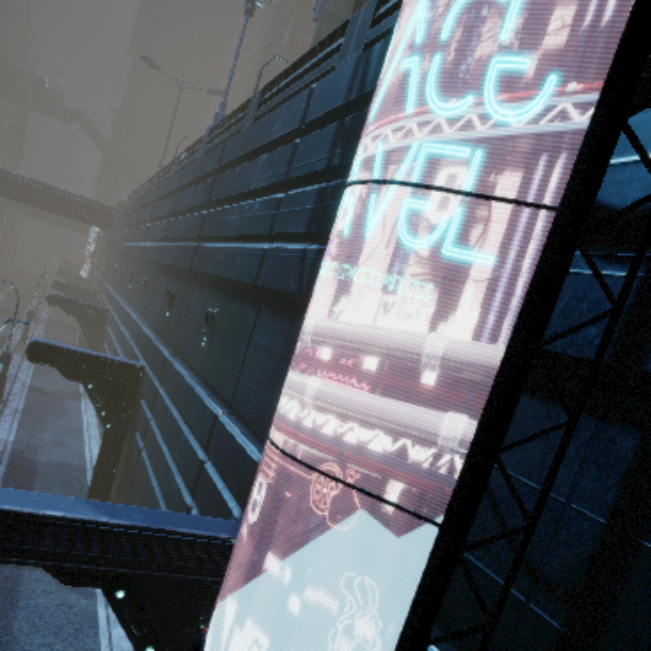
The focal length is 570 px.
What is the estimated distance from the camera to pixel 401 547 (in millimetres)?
5121

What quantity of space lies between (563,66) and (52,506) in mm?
6878

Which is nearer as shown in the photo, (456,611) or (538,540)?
(538,540)

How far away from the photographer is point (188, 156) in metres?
24.3

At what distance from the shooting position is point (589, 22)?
16.7 feet

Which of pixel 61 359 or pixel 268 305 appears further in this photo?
pixel 61 359

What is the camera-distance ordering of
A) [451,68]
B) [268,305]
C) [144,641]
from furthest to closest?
[268,305], [144,641], [451,68]

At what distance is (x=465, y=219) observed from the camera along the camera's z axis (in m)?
5.42

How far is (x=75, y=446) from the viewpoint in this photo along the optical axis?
2279 cm

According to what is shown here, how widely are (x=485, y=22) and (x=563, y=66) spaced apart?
144 centimetres

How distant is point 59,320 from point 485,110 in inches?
2400

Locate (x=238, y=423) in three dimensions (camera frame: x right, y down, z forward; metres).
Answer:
(-1.57, 1.77, 9.86)

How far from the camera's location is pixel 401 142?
6.01m

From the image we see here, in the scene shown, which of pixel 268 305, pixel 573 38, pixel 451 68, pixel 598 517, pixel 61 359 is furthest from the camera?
pixel 61 359

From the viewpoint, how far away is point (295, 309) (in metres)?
8.91

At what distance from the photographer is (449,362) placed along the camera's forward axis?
534cm

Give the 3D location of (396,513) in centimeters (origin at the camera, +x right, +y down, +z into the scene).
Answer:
(67, 182, 533)

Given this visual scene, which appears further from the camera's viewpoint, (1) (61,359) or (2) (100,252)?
(2) (100,252)

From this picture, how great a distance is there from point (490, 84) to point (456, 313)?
220 centimetres

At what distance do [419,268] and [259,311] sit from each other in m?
5.00

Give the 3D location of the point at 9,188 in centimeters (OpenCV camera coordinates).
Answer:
(-2609, -1101, 4631)

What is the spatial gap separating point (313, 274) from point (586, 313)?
462cm

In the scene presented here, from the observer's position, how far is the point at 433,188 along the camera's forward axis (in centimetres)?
419
